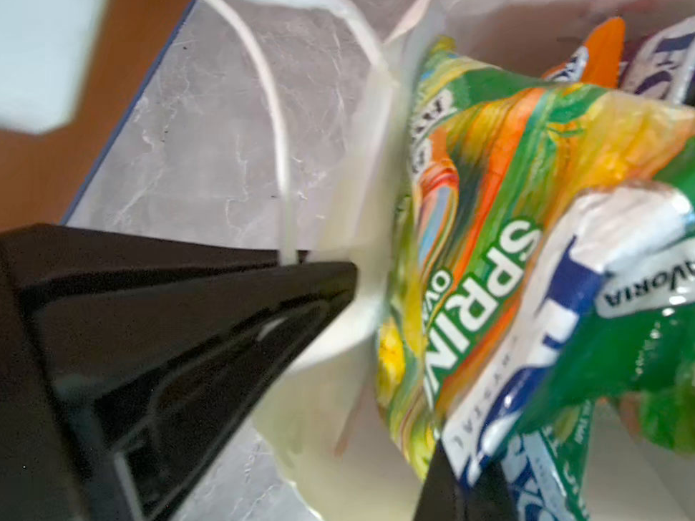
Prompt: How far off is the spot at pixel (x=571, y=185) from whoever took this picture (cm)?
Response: 8.1 cm

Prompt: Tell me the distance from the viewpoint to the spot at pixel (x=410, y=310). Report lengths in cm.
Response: 12.9 cm

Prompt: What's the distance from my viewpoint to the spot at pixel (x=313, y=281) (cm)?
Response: 14.4 cm

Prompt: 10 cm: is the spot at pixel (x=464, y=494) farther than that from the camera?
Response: no

